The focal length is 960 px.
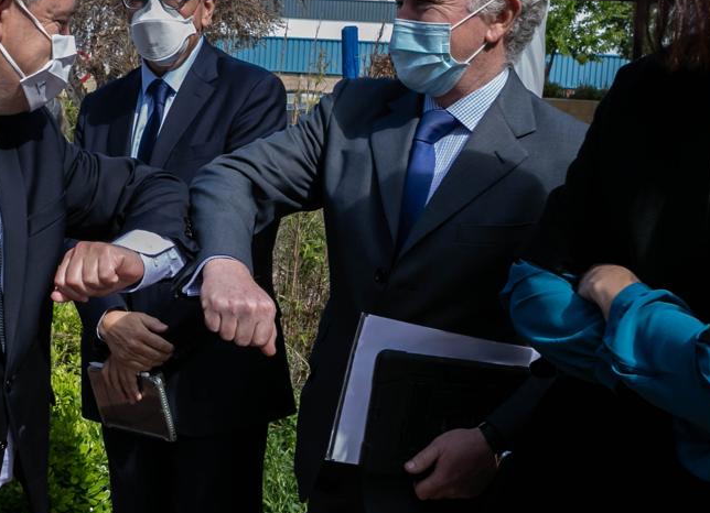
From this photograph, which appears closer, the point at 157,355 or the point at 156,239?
the point at 156,239

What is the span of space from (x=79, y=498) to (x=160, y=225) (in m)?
1.97

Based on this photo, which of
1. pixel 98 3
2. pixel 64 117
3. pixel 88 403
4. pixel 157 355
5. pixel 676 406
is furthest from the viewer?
pixel 98 3

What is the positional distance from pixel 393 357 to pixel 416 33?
77 centimetres

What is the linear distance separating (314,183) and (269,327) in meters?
0.59

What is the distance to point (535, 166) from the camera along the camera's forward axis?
2.20 m

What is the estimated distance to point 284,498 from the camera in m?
4.04

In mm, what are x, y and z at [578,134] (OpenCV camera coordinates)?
(528, -290, 2301)

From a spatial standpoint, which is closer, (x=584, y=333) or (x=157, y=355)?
(x=584, y=333)

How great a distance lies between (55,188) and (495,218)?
1.01m

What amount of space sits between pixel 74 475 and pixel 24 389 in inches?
72.9

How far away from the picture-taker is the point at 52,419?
4.02 meters

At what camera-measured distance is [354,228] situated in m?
2.26

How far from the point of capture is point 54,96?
85.2 inches

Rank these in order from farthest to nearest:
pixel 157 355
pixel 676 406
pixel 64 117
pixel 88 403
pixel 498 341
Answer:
pixel 64 117, pixel 88 403, pixel 157 355, pixel 498 341, pixel 676 406

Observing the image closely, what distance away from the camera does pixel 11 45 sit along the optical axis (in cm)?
195

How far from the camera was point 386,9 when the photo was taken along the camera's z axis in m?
37.2

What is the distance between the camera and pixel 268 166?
2362 millimetres

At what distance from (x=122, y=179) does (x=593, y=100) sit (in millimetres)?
17687

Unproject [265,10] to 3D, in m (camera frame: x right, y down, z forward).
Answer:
(-1.29, -3.55, 13.65)

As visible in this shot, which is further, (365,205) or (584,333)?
(365,205)

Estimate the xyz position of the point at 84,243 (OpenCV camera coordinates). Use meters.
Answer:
(-0.62, -0.03, 2.15)

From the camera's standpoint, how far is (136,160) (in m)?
2.91
